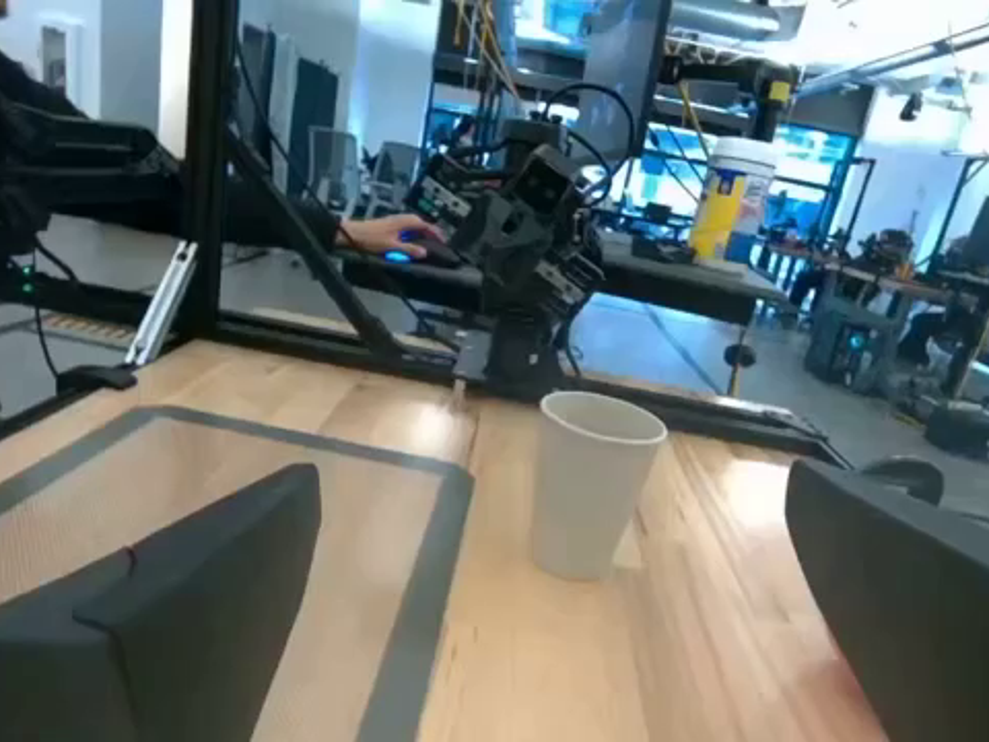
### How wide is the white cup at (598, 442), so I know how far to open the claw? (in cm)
about 6 centimetres

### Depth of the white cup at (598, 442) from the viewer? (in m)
about 0.40 metres

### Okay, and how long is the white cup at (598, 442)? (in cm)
about 12 centimetres

